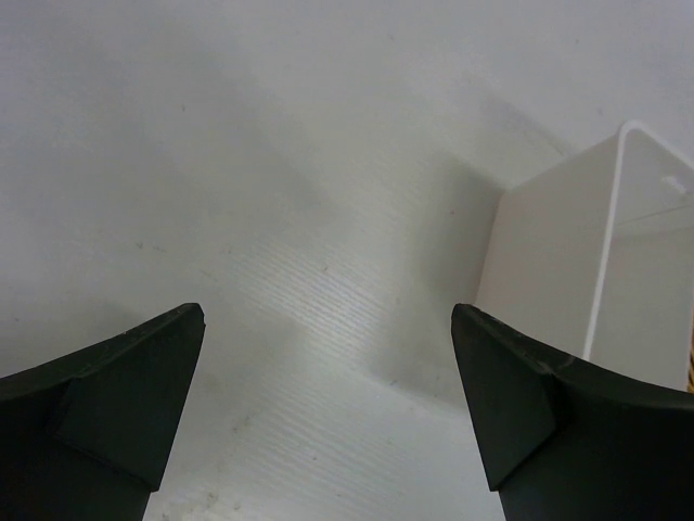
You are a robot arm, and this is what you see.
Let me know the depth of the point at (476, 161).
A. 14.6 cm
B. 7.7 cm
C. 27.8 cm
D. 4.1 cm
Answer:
C.
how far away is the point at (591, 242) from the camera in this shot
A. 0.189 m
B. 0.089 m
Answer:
A.
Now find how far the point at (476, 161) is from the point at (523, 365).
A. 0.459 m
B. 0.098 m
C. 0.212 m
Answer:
C.
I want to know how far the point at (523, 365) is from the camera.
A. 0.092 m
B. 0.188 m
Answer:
A.
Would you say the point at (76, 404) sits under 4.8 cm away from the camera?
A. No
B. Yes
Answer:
A.
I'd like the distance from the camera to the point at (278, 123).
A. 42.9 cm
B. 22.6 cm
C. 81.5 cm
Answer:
B.
